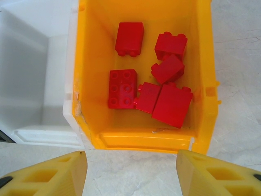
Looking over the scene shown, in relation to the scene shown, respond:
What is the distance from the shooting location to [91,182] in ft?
0.708

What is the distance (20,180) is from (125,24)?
19.5 cm

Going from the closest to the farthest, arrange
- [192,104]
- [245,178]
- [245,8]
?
[245,178]
[192,104]
[245,8]

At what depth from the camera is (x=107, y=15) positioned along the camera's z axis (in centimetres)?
19.6

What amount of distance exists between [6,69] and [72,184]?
19.0 centimetres

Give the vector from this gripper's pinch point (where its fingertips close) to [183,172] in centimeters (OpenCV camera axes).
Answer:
(2.7, 0.4, -1.0)

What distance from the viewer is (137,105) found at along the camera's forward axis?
6.97 inches

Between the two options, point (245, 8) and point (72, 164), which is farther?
point (245, 8)

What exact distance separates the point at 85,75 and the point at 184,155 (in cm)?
11.2

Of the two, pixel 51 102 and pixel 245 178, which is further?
pixel 51 102

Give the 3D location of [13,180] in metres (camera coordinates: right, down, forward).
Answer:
(-0.044, 0.031, 0.061)

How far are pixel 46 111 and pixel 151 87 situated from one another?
0.569 ft

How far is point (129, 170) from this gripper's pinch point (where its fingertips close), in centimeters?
12.4

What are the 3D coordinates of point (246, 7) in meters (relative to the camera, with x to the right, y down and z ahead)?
(0.140, -0.108, 0.189)

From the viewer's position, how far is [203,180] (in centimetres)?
6.2

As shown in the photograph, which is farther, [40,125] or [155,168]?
[40,125]

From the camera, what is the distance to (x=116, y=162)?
0.210m

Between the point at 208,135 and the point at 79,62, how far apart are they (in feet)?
0.437

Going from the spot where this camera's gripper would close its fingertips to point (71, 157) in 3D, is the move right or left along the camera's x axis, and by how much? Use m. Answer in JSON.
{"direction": "left", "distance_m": 0.030}

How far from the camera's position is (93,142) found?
0.175 metres

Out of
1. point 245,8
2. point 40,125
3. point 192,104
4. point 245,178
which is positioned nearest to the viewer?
point 245,178

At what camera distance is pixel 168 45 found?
0.175 meters

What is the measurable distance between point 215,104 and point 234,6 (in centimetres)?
15.3

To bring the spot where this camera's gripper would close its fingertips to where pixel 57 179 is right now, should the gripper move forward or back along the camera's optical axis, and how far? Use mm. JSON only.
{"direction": "back", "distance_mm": 32}

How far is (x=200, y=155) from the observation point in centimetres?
8.1

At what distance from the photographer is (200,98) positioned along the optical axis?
12.8 cm

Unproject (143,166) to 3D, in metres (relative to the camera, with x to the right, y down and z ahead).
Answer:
(0.019, 0.085, 0.199)
